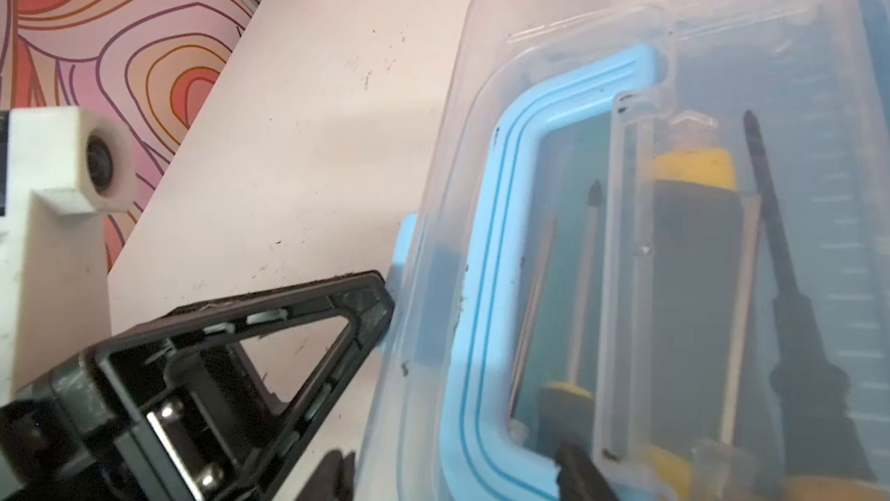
Do you need to move left to be aligned with the blue handle at (476, 258)? (Y/N) -> N
